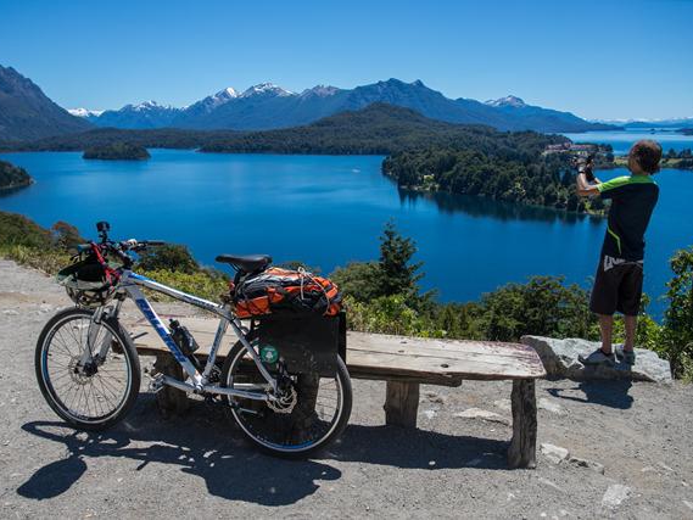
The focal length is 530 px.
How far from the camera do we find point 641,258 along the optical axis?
15.3 feet

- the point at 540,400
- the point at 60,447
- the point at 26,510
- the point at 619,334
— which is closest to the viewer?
the point at 26,510

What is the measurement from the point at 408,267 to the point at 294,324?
3526 cm

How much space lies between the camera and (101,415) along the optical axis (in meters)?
3.71

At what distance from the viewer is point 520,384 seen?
341 centimetres

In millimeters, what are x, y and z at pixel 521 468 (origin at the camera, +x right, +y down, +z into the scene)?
(1108, 1316, 3358)

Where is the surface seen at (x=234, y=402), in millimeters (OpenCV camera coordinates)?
(-702, 894, 3349)

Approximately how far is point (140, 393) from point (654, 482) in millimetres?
3732

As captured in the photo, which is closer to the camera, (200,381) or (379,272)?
(200,381)

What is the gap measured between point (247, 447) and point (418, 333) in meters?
4.06

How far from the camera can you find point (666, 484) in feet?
11.1

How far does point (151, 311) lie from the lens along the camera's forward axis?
11.3 ft

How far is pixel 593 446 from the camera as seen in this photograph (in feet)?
12.8

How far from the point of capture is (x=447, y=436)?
3834 mm

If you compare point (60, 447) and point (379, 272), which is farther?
point (379, 272)

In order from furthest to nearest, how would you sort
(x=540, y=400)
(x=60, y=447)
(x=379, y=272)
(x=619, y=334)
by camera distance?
(x=379, y=272) > (x=619, y=334) > (x=540, y=400) > (x=60, y=447)

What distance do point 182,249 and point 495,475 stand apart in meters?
38.0

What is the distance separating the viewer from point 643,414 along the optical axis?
4456mm

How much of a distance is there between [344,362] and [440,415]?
136 centimetres

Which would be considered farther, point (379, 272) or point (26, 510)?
point (379, 272)

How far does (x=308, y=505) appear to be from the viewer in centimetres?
294

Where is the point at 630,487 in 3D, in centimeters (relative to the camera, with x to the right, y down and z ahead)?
(172, 138, 323)

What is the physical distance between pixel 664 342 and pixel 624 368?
1478 millimetres
